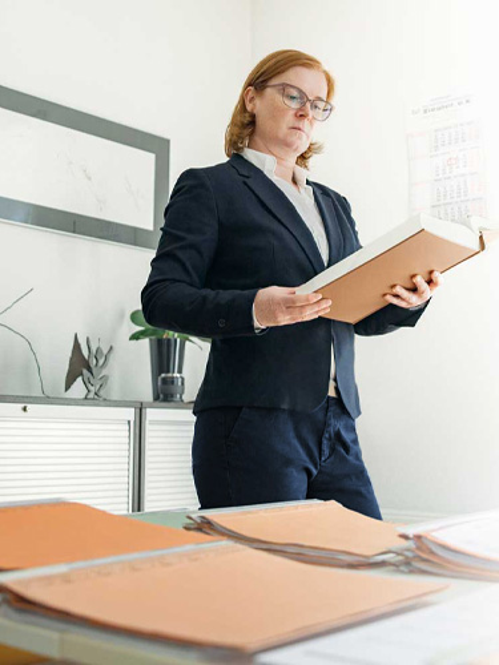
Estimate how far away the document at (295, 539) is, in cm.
80.4
